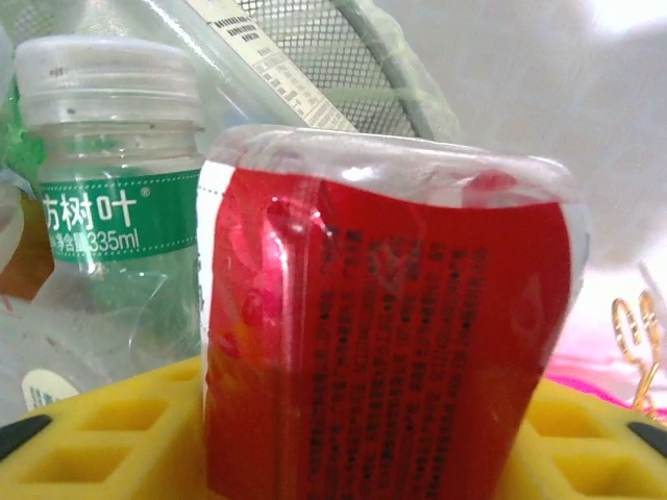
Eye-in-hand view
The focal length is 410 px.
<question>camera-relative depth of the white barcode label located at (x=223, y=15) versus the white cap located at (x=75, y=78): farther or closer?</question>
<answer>farther</answer>
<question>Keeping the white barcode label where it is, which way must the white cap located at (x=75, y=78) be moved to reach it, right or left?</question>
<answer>right</answer>
